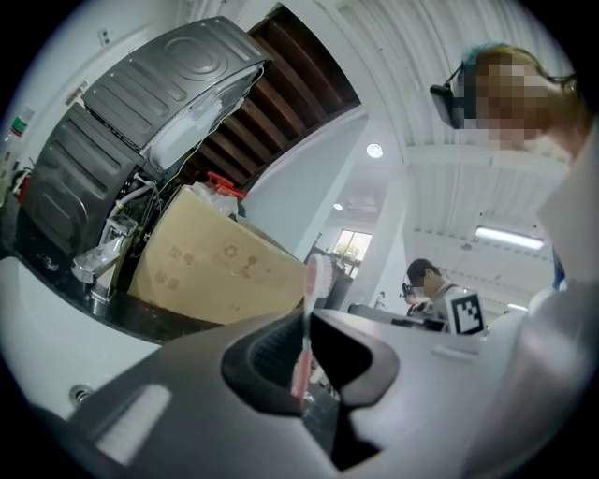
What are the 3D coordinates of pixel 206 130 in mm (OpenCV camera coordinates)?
(-560, -639, 609)

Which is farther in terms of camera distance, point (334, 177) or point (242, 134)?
point (242, 134)

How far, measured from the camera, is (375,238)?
56.50 inches

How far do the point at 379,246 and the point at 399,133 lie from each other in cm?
124.0

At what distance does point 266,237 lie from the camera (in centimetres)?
95.6

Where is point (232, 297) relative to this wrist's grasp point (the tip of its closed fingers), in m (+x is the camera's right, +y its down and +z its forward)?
(-0.203, 0.112, 0.246)

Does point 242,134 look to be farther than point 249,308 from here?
Yes

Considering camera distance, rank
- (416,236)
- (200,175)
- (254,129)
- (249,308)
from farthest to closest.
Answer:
(416,236)
(200,175)
(254,129)
(249,308)

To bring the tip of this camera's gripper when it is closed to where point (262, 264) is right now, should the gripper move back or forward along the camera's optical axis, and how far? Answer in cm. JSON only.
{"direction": "forward", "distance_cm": 27.1}

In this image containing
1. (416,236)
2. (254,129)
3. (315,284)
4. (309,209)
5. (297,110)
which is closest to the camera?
(315,284)

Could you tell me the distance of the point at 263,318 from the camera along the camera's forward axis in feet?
0.29

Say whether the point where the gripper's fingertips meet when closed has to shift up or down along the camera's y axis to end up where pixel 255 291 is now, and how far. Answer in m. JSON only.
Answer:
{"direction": "down", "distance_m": 0.101}

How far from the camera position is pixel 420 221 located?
231.4 cm

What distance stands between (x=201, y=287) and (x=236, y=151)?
1.92 meters

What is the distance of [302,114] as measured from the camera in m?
1.29

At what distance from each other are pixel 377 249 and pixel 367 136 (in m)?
1.11

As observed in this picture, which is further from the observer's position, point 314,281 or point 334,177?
point 334,177

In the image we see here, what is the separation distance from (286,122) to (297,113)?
17.3 centimetres

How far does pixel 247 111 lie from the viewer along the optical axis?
1.16 metres

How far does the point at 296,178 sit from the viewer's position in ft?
4.28

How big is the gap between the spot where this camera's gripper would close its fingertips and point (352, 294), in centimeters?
137.8

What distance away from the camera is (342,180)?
3.048 ft

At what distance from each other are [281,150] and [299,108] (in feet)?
1.79

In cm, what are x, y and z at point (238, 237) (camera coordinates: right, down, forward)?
(-15.5, -0.5, 32.4)

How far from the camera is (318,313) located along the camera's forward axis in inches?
3.79

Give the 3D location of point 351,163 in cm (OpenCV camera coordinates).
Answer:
(37.6, -58.0, 96.7)

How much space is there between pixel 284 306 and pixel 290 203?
0.81m
